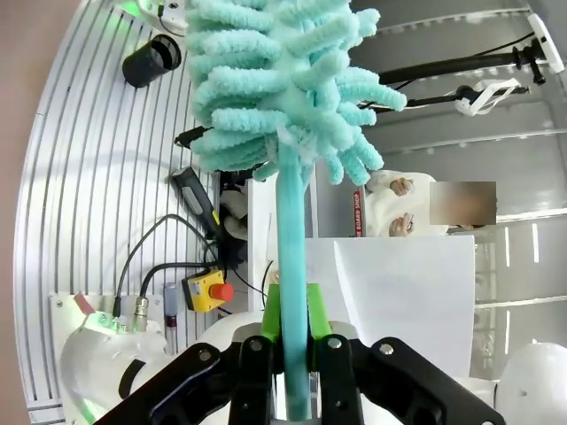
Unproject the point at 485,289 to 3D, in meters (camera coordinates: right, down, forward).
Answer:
(1.391, 0.448, 1.951)

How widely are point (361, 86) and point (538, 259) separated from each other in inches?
93.04

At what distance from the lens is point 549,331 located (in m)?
1.63

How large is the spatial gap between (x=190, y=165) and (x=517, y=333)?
2298 millimetres

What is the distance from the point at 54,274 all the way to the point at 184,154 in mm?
408

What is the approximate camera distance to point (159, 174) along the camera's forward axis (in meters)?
0.64

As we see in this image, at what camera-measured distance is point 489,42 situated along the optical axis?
2.14m

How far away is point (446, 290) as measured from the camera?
0.47 m

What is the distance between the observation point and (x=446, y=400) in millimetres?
73

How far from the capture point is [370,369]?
9.8 cm

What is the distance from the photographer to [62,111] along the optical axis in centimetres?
43.8

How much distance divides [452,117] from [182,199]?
2.38 metres

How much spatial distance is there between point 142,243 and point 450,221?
1110 mm

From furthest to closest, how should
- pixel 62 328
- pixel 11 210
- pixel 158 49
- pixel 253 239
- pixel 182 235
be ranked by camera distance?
pixel 253 239 → pixel 182 235 → pixel 158 49 → pixel 62 328 → pixel 11 210

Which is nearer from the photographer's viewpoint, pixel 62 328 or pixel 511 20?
pixel 62 328

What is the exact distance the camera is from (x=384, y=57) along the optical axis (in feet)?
9.01

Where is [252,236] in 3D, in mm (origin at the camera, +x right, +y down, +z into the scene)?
(-89, 24, 762)

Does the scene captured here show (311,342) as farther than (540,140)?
No

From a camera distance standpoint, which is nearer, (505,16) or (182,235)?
(182,235)

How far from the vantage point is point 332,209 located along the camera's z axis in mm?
1008

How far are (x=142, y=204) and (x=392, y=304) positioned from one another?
20.17 inches

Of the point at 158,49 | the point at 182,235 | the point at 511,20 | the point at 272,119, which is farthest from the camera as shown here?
the point at 511,20

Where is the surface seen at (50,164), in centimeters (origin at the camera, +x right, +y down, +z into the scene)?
(-39.7, -10.4, 42.2)
